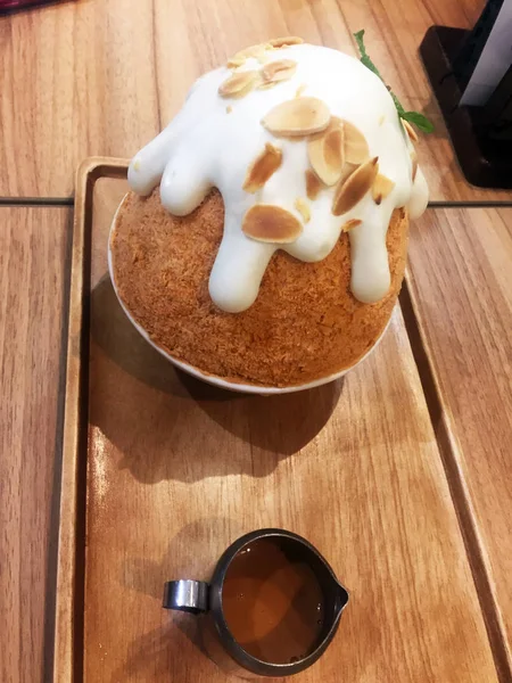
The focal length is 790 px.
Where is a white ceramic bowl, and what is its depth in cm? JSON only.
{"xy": [213, 377], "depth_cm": 39.2}
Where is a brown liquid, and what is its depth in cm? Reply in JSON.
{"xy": [272, 603], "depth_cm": 36.3}
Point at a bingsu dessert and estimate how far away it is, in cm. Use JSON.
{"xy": [270, 219], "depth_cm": 34.5}
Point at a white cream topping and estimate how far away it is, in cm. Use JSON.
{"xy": [242, 138], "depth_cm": 34.9}
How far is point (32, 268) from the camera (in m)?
0.46
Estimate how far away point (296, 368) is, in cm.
39.0
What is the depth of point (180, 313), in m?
0.38
